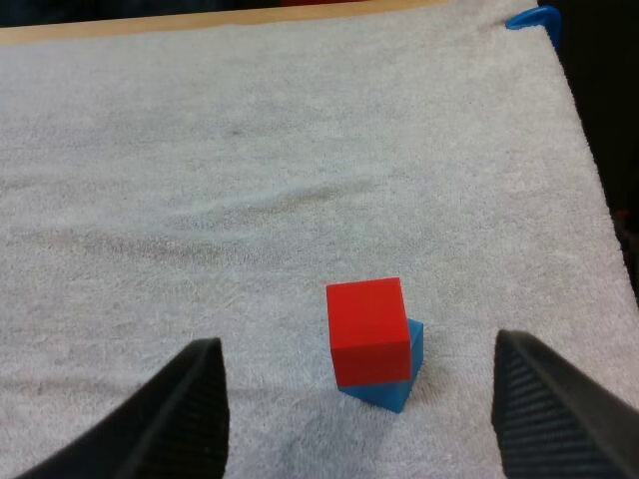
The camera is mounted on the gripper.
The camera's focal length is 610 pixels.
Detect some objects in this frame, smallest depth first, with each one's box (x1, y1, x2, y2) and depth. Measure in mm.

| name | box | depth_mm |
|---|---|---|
| red cube | [326, 277, 411, 387] | 298 |
| blue cube | [338, 319, 423, 413] | 333 |
| gray cloth | [0, 0, 639, 479] | 493 |
| blue plastic clamp | [505, 6, 562, 50] | 604 |

